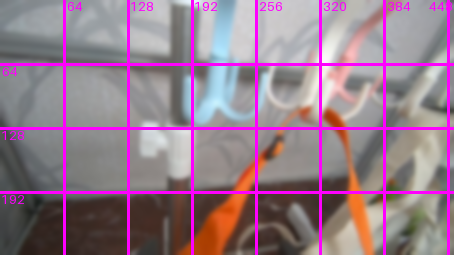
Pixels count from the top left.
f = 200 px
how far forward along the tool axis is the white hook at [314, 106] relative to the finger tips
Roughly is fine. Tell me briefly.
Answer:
Looks like 96 mm.
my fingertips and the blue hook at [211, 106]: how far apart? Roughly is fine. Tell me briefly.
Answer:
About 93 mm.
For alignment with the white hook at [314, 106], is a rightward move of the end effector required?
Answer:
yes
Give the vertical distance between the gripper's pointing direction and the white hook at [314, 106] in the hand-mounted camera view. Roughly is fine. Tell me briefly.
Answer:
Looks like 36 mm up.
